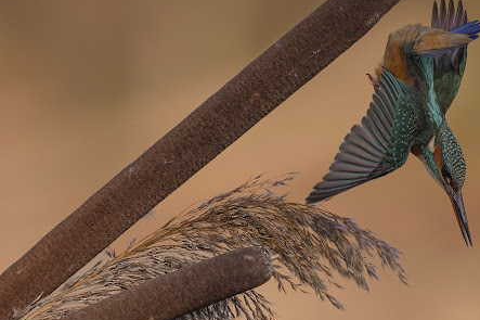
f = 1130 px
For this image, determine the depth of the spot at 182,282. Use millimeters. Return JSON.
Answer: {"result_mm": 544}
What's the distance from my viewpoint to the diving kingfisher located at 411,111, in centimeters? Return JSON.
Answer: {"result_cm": 64.9}
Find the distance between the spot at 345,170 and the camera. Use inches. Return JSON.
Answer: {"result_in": 23.8}
